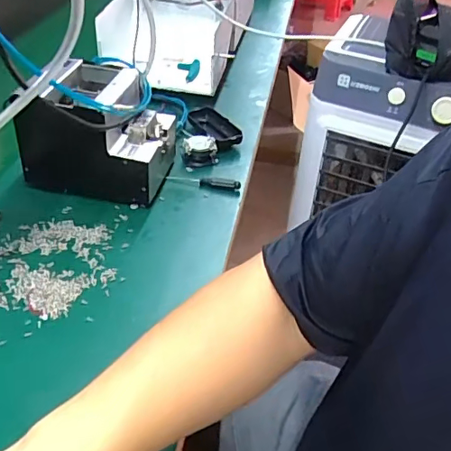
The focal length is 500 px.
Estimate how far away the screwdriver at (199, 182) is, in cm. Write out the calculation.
Edges: (166, 180), (240, 184)
Actual span parallel to the image plane ≈ 11.0 cm
Apparent span = sqrt((240 - 166)^2 + (184 - 180)^2) = 74 px
Distance = focal length * actual span / apparent span = 500 * 11.0 / 74 = 74.3 cm
